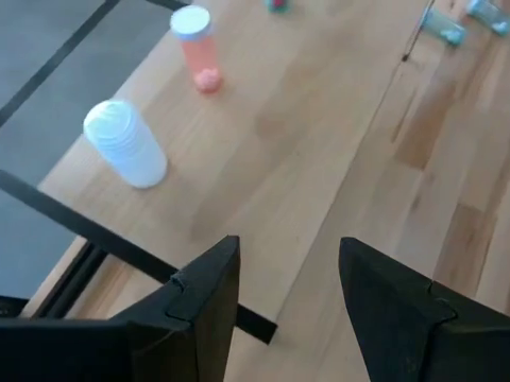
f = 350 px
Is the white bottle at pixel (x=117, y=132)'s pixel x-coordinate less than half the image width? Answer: yes
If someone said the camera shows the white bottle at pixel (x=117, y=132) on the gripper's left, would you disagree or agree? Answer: agree
